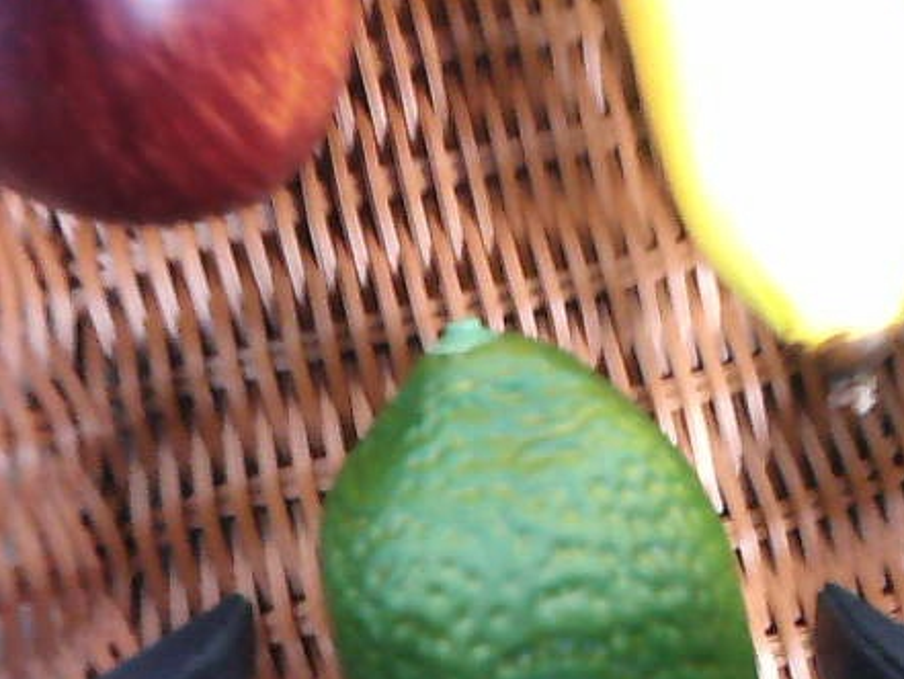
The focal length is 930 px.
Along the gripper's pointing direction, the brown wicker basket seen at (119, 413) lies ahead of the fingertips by 1.5 in.
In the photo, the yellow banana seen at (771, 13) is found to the right of the gripper.
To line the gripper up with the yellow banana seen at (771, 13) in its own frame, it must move 2.9 in up.
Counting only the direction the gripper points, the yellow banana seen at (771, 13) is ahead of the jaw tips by 1.1 in.
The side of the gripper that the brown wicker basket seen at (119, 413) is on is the left.
